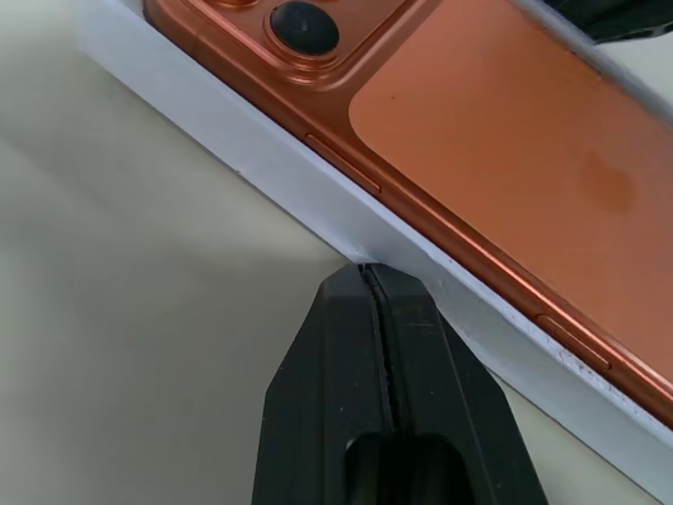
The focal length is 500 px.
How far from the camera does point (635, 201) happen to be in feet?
0.359

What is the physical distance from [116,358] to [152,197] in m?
0.032

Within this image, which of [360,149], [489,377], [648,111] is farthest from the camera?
[648,111]

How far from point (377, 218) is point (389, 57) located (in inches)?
1.38

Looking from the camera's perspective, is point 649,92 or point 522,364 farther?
point 649,92

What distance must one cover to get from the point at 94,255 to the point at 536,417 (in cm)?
9.3

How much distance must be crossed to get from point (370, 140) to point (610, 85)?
0.081 metres

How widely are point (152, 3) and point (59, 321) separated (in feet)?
0.192

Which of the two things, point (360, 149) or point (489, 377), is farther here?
point (360, 149)

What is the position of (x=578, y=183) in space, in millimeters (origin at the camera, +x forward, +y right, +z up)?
(104, 50, 14)

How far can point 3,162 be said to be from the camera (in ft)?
0.307

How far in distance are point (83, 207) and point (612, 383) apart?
103mm

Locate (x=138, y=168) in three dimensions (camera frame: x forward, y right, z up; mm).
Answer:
(100, -40, 17)

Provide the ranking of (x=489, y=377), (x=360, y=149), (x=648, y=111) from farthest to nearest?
(x=648, y=111), (x=360, y=149), (x=489, y=377)

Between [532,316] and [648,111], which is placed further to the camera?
[648,111]

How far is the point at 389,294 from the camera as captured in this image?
78 millimetres

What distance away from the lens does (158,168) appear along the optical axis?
3.99 inches

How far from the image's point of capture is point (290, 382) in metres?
0.063

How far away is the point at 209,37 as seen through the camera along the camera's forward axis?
8.6cm

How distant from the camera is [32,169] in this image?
94 mm

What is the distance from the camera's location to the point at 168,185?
10.1cm

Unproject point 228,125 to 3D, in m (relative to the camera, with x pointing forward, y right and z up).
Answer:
(0.092, -0.020, 0.024)

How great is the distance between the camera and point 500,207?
93 mm
